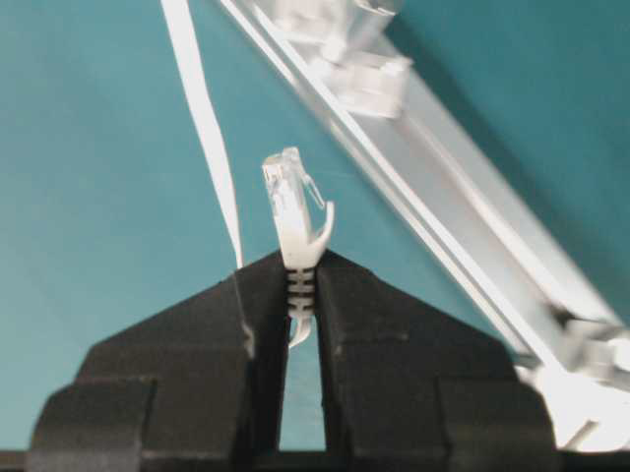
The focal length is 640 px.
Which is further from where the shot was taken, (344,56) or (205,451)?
(344,56)

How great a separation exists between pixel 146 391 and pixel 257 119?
18.8 cm

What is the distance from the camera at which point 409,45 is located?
0.258m

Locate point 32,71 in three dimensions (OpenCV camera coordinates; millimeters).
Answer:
(-102, -64, 235)

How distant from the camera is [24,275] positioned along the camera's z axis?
23.4 cm

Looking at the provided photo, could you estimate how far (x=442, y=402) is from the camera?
0.074m

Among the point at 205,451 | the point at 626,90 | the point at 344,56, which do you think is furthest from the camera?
the point at 626,90

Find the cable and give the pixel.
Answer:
(207, 129)

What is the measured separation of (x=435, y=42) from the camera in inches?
10.21

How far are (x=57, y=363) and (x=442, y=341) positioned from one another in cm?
18.9

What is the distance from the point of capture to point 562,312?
0.790ft

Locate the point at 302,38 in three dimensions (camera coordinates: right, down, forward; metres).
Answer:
(-0.003, -0.074, 0.229)

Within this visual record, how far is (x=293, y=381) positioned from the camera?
25.4cm

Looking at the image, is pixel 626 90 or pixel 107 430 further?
pixel 626 90

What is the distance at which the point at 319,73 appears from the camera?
229mm

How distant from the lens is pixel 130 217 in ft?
0.788

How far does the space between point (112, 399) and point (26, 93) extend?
196 millimetres

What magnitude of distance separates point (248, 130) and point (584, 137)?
142mm
